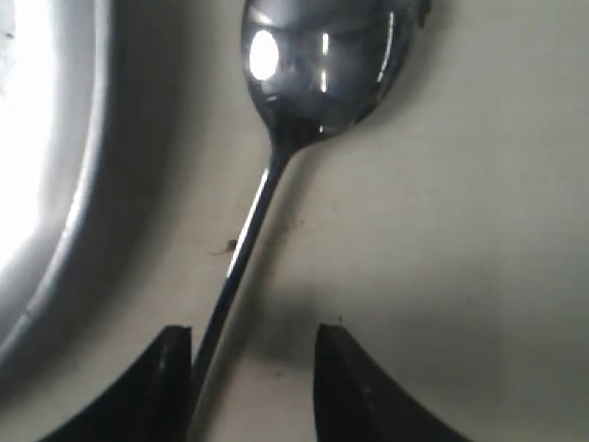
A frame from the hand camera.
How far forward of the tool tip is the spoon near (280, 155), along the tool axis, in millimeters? Approx. 15 millimeters
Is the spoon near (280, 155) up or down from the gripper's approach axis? Up
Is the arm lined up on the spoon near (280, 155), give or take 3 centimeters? No
